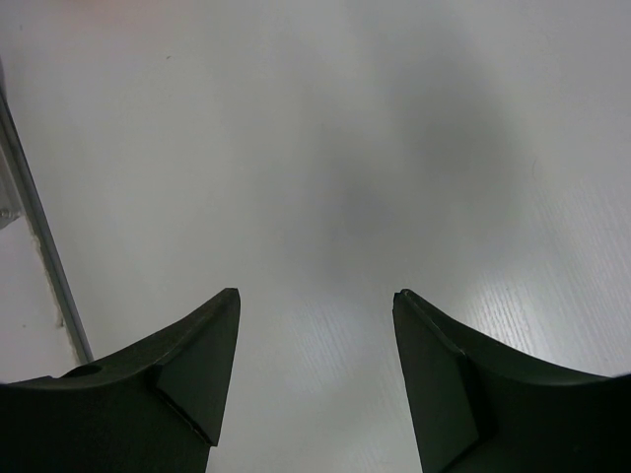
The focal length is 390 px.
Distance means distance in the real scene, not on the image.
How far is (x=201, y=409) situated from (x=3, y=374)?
1.612ft

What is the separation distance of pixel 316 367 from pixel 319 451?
7.4 cm

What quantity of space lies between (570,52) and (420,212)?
137 millimetres

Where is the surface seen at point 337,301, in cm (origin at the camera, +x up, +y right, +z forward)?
(-4.7, 1.2, 30.8)

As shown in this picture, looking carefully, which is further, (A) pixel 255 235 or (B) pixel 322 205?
(A) pixel 255 235

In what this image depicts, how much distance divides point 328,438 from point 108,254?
0.893ft

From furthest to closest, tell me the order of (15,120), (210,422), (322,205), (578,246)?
(15,120) → (322,205) → (578,246) → (210,422)

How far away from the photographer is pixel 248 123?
1.056ft

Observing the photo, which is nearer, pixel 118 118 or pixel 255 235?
pixel 255 235

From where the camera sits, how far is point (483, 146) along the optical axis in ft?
0.868

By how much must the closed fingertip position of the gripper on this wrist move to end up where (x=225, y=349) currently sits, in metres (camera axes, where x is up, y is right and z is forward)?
(-0.014, -0.029, -0.021)

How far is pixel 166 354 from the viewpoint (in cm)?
8.5

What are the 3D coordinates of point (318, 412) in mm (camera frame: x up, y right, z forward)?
(-142, -3, 321)

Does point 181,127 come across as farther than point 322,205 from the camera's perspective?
Yes

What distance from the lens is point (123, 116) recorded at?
365mm

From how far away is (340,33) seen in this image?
0.291 metres

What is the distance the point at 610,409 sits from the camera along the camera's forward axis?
44 millimetres

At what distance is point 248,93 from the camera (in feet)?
1.049

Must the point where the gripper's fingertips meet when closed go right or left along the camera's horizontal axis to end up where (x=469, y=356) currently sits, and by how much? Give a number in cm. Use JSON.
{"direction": "right", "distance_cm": 3.4}

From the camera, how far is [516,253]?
26.3 cm

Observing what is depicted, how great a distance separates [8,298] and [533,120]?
1.778ft

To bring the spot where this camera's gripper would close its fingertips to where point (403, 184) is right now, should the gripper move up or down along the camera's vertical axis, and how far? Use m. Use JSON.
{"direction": "up", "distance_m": 0.063}

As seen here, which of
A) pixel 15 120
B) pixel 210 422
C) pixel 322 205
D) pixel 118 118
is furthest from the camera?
pixel 15 120

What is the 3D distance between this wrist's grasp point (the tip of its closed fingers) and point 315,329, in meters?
0.174

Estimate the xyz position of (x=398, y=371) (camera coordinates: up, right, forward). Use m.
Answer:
(-0.099, 0.058, 0.296)

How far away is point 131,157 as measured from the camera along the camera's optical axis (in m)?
0.365

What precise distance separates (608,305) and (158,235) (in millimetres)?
360
